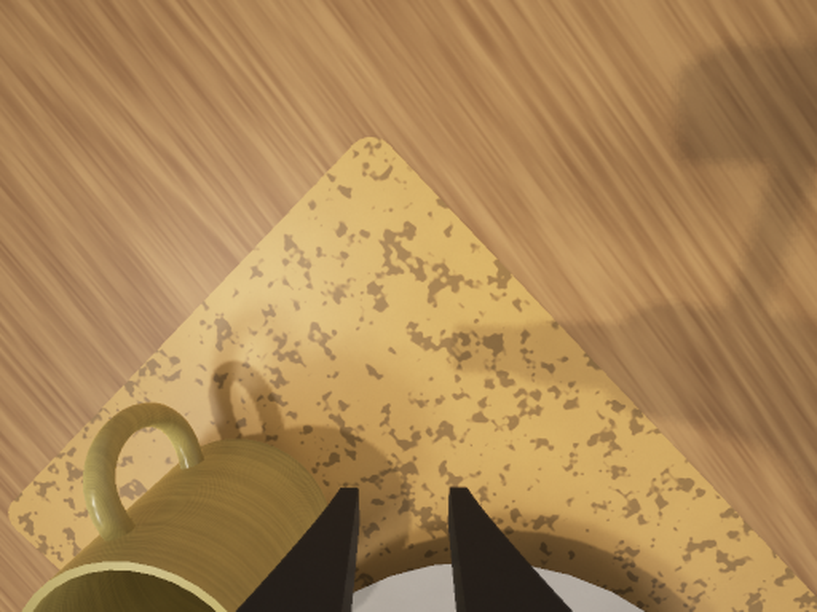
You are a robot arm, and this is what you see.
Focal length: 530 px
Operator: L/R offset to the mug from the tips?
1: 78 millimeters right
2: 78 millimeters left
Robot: 2
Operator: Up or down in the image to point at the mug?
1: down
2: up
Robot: 1
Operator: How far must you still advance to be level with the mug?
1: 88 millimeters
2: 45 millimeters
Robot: 2
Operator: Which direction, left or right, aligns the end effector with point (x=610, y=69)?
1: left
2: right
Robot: 2
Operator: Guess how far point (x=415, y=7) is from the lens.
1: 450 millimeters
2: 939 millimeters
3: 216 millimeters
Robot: 3
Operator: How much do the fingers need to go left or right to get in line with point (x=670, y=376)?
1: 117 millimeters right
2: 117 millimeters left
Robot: 1
